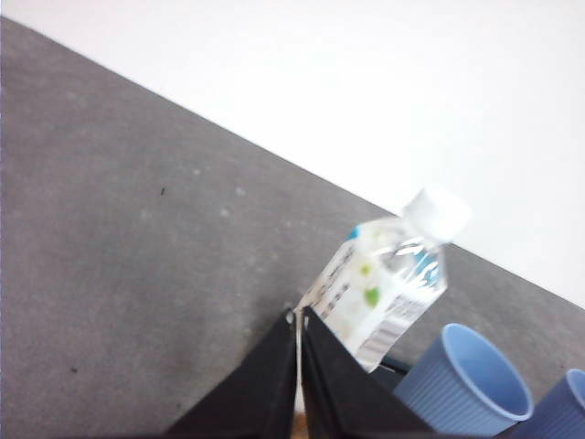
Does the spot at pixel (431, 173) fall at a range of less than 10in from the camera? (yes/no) No.
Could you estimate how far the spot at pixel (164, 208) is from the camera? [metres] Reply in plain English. The depth of the spot at pixel (164, 208) is 0.45m.
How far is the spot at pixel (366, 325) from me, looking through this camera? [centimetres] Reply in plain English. From the viewpoint of this photo, the spot at pixel (366, 325) is 23cm away.
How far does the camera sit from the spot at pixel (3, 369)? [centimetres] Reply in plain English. Looking through the camera, the spot at pixel (3, 369) is about 25cm away.
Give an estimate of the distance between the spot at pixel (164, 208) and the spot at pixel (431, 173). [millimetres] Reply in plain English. Measured point to point, the spot at pixel (164, 208) and the spot at pixel (431, 173) are 524mm apart.
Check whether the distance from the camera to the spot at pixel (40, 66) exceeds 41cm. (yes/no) Yes.
